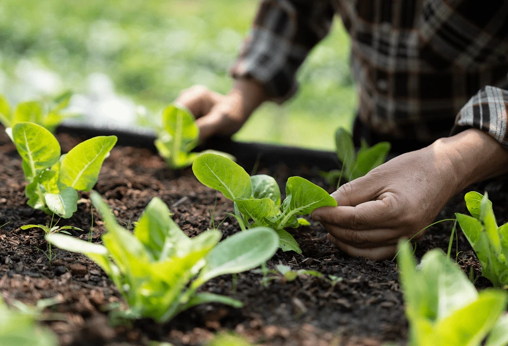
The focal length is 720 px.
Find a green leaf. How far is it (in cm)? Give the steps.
Location: (240, 254)
Endpoints: (192, 284), (276, 234)
Apparent span = sqrt((276 - 192)**2 + (284 - 234)**2) = 98 px
Real span ~ 6.4 cm
Depth = focal length * real span / apparent span = 720 * 6.4 / 98 = 47.0 cm
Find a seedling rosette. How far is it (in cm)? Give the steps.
Location: (168, 259)
Endpoints: (46, 238), (267, 259)
Apparent span = sqrt((267 - 46)**2 + (259 - 238)**2) = 222 px
Real span ~ 14.3 cm
Depth = focal length * real span / apparent span = 720 * 14.3 / 222 = 46.4 cm
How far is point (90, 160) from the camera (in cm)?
59.2
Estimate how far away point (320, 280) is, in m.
0.52
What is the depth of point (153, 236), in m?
0.48
